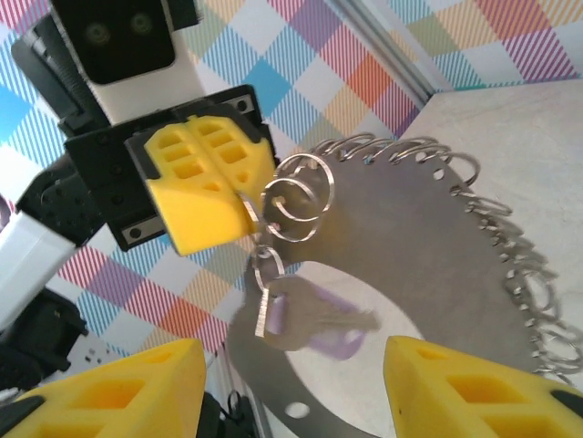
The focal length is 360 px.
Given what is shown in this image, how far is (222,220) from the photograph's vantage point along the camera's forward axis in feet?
0.425

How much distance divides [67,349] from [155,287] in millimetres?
366

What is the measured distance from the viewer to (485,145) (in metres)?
0.578

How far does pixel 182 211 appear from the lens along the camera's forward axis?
132mm

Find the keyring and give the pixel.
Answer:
(428, 229)

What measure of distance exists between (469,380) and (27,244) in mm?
349

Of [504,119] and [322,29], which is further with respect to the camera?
[322,29]

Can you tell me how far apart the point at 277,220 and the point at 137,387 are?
0.081 meters

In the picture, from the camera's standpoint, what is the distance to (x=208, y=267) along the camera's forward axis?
81.6 cm

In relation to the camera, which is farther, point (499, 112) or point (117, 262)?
point (117, 262)

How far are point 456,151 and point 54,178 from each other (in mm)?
599

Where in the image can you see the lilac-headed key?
(319, 323)

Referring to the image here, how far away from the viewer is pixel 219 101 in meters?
0.196

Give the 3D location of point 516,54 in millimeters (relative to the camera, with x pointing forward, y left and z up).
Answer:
(577, -374, 270)

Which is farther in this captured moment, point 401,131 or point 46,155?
point 401,131

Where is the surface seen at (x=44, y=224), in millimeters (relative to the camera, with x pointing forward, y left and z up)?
(298, 204, -3)

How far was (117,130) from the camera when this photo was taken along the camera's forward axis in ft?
0.552

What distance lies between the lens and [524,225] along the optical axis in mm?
444

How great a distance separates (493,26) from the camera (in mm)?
565
